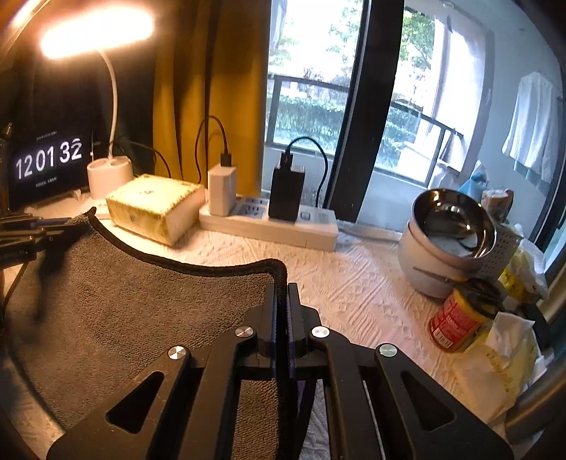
**Question:** Measure how much further back the surface at column 386, row 112 is relative to the surface at column 119, row 236. Measure in centimeters. Format: JSON
**Answer:** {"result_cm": 8.1}

**Question:** Can the camera see the red can right now? Format: JSON
**Answer:** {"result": true}

**Question:** How far off is the towel at column 134, row 311 from whoever took this picture? Measure in centimeters. Format: JSON
**Answer:** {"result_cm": 14.7}

